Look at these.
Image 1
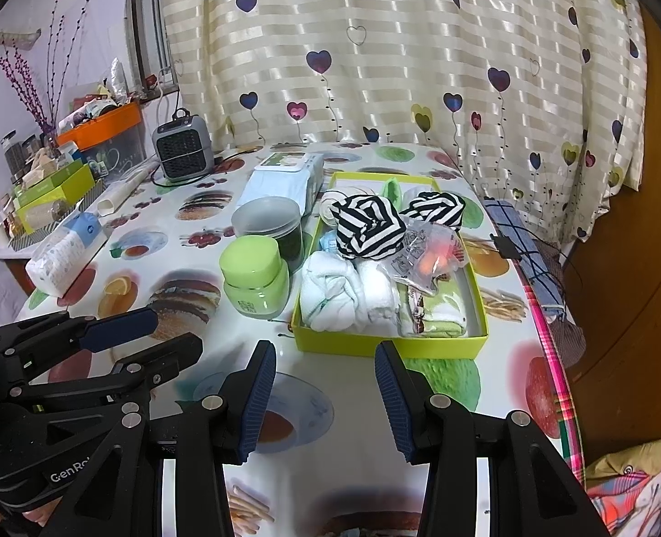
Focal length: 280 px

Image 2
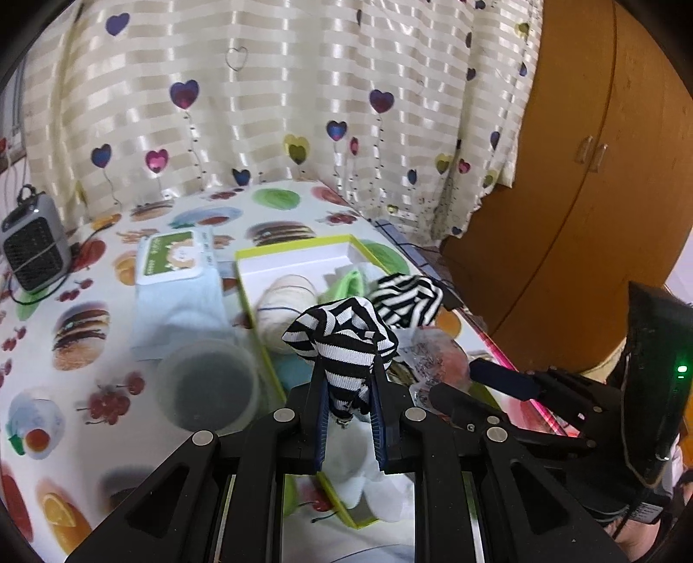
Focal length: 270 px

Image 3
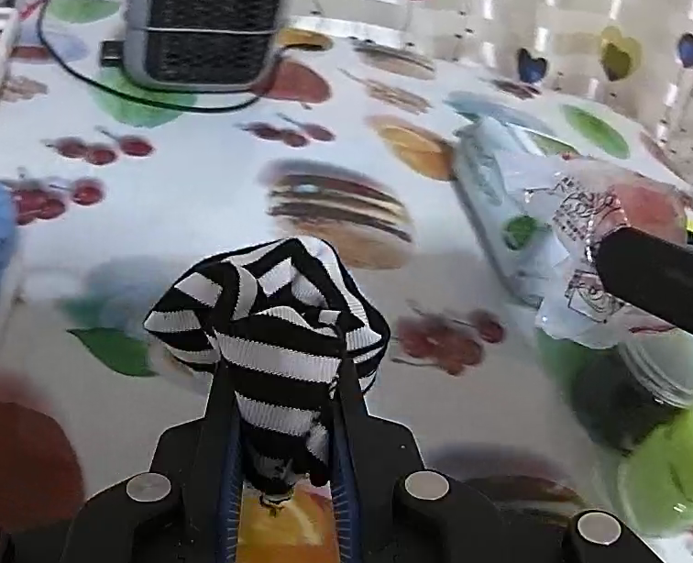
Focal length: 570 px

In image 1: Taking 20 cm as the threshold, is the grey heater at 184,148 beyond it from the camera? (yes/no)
Yes.

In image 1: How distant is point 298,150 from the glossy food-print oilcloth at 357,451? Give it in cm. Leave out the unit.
59.7

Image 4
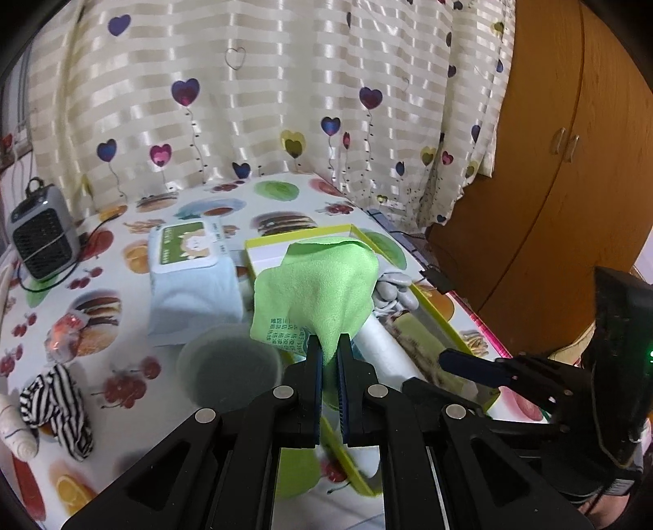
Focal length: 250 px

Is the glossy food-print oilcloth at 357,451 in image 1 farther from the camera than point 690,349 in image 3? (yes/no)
No.

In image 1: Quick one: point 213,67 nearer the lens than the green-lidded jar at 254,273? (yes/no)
No.

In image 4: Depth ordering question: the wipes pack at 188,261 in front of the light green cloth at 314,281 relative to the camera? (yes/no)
No.

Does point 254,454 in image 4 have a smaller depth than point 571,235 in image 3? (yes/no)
Yes.

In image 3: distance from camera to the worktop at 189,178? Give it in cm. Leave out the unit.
33.6

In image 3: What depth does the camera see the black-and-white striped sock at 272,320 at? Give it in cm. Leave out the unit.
11.1

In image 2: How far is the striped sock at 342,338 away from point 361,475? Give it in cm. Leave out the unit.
8.9

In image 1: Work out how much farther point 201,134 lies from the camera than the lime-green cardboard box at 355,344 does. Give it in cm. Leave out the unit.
26.0

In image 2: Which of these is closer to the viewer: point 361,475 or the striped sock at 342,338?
striped sock at 342,338

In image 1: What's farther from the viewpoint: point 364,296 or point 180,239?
point 180,239

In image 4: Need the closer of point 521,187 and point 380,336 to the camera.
point 380,336

